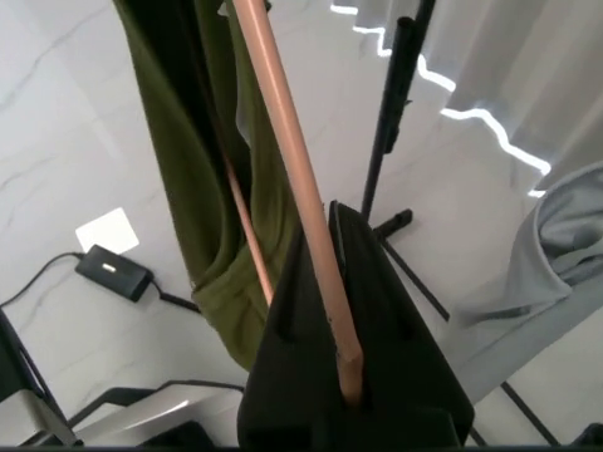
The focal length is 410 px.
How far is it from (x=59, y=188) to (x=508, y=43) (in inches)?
58.14

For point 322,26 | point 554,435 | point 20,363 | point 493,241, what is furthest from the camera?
point 322,26

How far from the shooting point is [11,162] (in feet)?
4.42

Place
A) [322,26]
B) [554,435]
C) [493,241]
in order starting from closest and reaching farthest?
1. [554,435]
2. [493,241]
3. [322,26]

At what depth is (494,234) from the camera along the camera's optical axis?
1.24m

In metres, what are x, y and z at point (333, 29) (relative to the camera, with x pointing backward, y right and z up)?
(-1.686, 0.133, 0.824)

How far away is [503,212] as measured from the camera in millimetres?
1277

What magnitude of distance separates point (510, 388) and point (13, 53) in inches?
83.64

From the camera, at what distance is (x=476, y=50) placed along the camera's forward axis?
1.25 meters

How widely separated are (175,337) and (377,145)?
741 millimetres

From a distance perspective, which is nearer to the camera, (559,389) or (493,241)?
(559,389)

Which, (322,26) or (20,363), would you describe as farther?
(322,26)

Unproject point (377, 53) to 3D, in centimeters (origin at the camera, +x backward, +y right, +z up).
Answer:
(-161.9, 30.3, 69.3)

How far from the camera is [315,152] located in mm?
1394

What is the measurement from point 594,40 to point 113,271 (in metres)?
1.40

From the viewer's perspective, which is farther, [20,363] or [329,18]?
[329,18]

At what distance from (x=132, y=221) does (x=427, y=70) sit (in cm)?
119.3

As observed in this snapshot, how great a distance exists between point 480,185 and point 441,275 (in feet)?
1.18

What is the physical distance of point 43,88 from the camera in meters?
1.51

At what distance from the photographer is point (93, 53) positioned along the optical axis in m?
1.62

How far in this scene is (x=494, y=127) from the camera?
141.5cm

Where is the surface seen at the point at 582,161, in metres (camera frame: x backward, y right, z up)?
(-1.166, 0.806, 0.186)

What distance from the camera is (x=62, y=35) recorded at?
5.454ft
